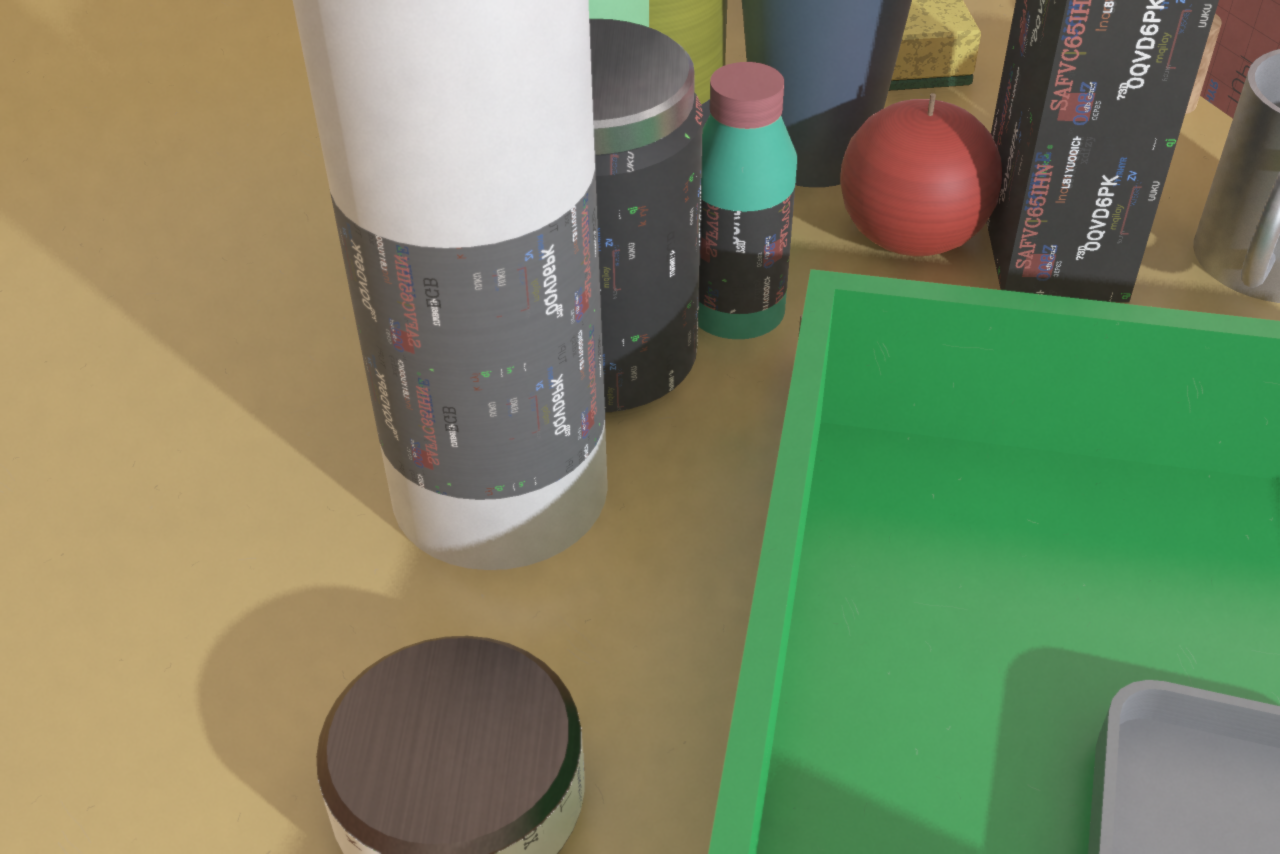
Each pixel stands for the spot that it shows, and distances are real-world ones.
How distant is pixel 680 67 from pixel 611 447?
6.25 inches

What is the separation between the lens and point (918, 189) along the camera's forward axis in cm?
63.8

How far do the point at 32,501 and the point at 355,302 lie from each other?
7.49 inches

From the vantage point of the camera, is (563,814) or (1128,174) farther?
(1128,174)

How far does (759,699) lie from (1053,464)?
0.733 ft

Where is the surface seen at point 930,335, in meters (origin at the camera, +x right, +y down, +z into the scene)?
(0.114, -0.036, 0.557)

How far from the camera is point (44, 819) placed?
18.63 inches

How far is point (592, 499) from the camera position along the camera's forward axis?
55.5 centimetres

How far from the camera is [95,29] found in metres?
0.853

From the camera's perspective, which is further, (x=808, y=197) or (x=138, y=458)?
(x=808, y=197)

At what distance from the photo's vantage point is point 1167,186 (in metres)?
0.725

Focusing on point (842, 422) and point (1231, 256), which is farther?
point (1231, 256)

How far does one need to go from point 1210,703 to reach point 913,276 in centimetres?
26.6

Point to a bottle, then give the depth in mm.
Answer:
(745, 203), 591 mm

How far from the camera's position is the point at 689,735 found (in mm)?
494

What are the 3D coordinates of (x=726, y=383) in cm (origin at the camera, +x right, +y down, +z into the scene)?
(3.8, -1.9, 62.3)

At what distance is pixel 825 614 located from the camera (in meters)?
0.527

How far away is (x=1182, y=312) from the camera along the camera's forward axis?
0.538 meters
